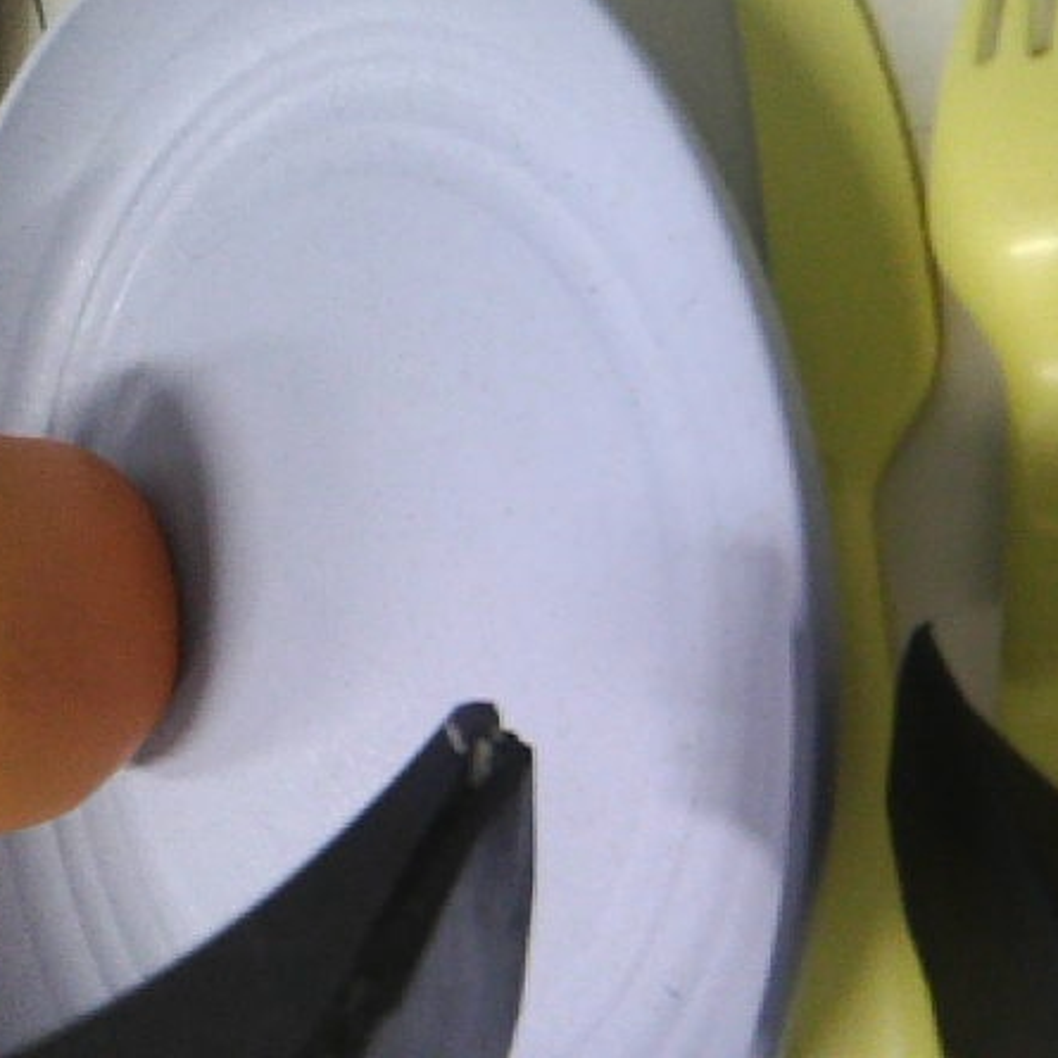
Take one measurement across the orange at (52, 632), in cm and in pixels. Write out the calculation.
Physical span ≈ 6.5 cm
Opposite edges: (52, 441), (52, 816)
Apparent span = 816 - 441 = 375 px
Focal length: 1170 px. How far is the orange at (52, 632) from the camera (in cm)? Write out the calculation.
Distance = focal length · physical span / apparent span = 1170 · 6.5 / 375 = 20.3 cm
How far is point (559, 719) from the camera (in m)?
0.17
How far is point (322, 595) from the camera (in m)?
0.20
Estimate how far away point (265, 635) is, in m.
0.21
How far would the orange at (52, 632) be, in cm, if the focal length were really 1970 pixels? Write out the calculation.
Distance = focal length · physical span / apparent span = 1970 · 6.5 / 375 = 34.1 cm
